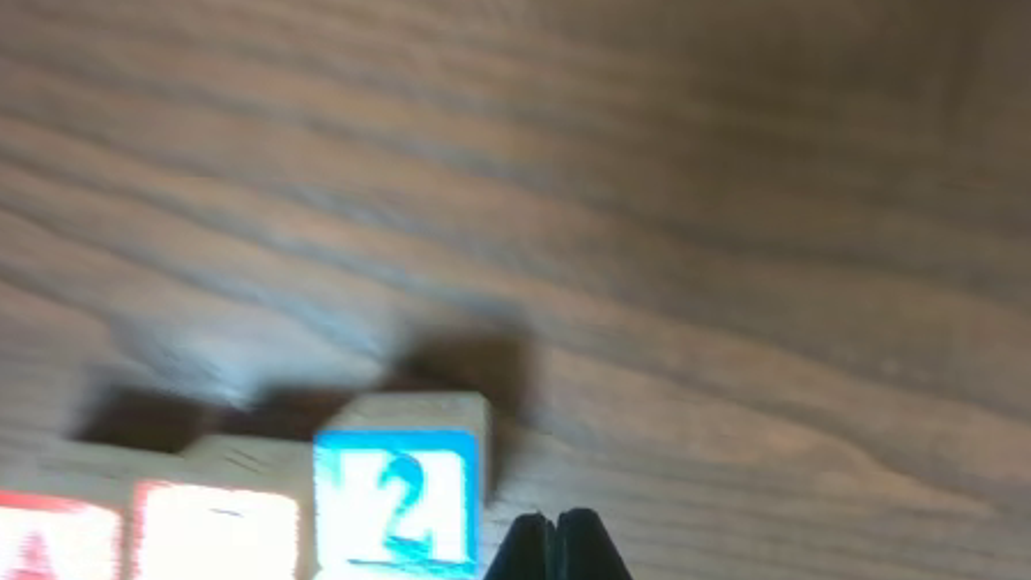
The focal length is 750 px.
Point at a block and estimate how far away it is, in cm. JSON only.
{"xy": [401, 449], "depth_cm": 13.7}
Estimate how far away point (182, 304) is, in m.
0.170
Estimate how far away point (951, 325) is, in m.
0.170
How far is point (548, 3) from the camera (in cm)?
16.3
